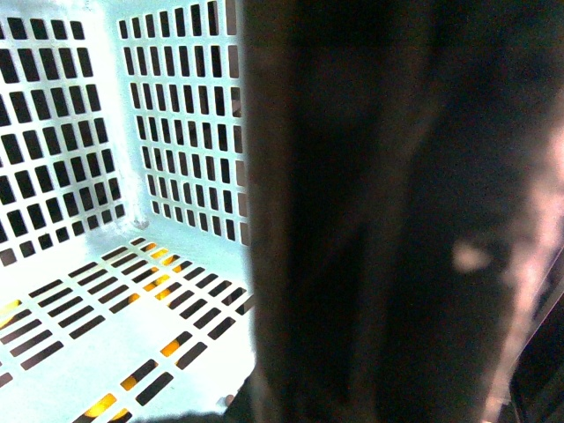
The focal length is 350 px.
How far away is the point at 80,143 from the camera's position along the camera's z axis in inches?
10.82

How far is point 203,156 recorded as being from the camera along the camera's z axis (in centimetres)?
27.8

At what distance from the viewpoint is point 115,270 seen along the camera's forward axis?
0.289 meters

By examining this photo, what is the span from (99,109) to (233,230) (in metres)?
0.151

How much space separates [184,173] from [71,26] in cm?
14.2

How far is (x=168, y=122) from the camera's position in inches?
11.12

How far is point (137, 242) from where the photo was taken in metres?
0.342

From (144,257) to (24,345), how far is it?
103 mm

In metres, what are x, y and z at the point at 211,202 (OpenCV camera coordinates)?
(-0.058, -0.012, 0.292)

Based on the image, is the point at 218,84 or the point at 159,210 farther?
the point at 159,210

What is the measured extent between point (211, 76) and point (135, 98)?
0.093 meters

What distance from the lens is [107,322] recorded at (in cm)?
24.6

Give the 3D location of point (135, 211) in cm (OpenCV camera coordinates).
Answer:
(-13.8, -0.5, 33.0)

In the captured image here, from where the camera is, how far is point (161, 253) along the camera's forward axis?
0.312 metres

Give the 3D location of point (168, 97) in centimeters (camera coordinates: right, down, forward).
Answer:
(-8.8, -9.3, 27.3)

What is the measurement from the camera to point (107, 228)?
1.042 ft

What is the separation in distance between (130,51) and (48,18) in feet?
0.179

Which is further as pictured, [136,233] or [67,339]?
[136,233]

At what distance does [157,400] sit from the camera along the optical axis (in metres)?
0.201
